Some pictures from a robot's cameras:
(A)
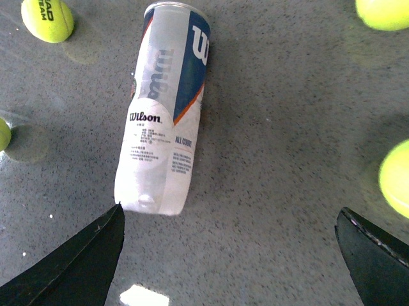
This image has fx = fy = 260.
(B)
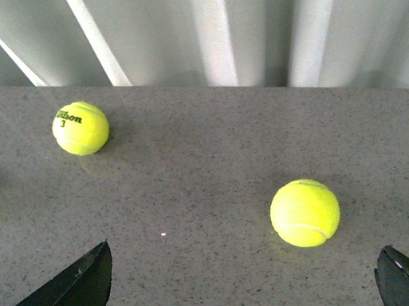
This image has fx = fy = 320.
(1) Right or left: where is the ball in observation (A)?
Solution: left
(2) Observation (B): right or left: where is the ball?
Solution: right
